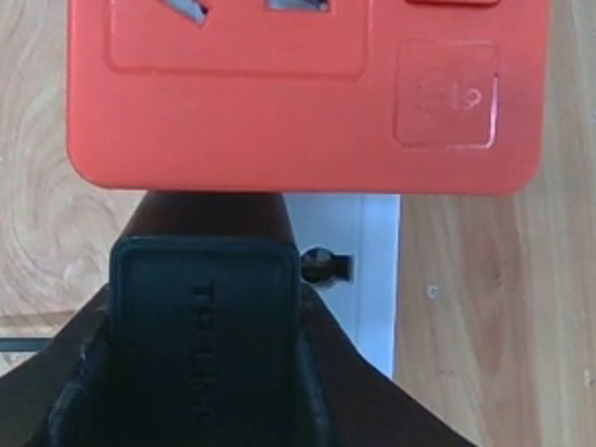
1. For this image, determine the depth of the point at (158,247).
11.6 cm
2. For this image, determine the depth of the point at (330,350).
11.2 cm
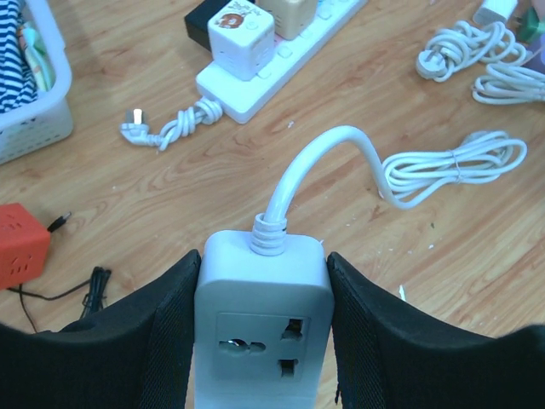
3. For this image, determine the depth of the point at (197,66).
48.3 cm
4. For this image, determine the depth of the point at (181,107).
46.0 cm
